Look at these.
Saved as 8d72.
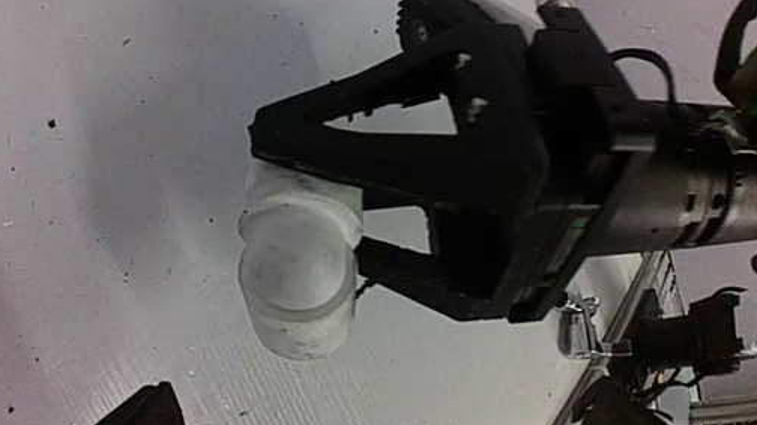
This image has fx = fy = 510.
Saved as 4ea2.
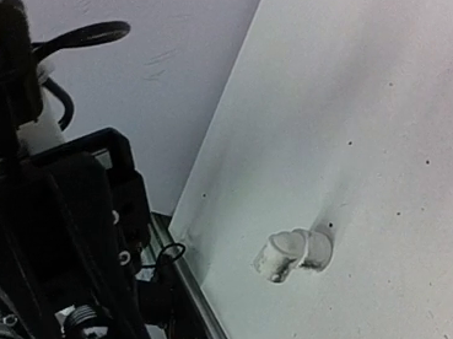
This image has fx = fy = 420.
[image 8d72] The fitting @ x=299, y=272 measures 33 mm across.
